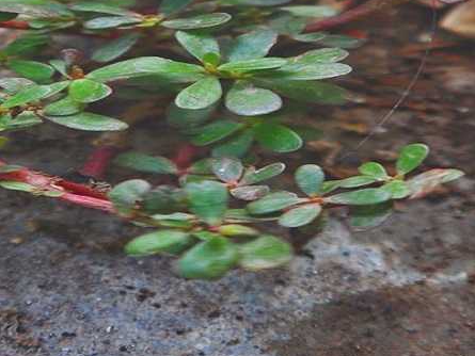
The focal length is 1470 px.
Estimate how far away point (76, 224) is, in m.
0.27
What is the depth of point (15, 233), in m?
0.27
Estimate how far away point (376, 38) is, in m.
0.32
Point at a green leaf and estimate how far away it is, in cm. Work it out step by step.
Pixel: (145, 68)
Opposite edges: (84, 75), (203, 68)
Apparent size = √((203 − 84)² + (75 − 68)²) = 119 px
Real size ≈ 2.2 cm
Distance = focal length × real size / apparent size = 1470 × 2.2 / 119 = 27.2 cm
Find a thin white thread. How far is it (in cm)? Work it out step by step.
Pixel: (402, 92)
Opposite edges: (337, 162), (436, 9)
Apparent size = √((436 − 337)² + (162 − 9)²) = 182 px
Real size ≈ 3.8 cm
Distance = focal length × real size / apparent size = 1470 × 3.8 / 182 = 30.7 cm
